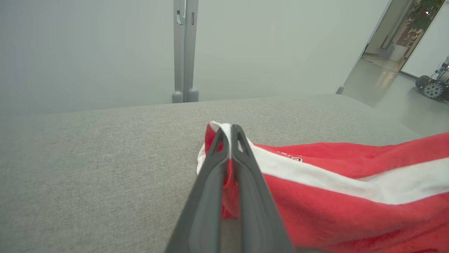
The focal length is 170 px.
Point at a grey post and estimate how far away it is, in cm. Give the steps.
Position in the image: (185, 53)
Edges: (174, 51), (195, 51)
Apparent size = 195 - 174 = 21 px
True size ≈ 7.0 cm
Depth = focal length · true size / apparent size = 170 · 7.0 / 21 = 56.7 cm
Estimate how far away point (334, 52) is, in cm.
87.1
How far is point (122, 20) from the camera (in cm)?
45.4
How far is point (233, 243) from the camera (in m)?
0.147
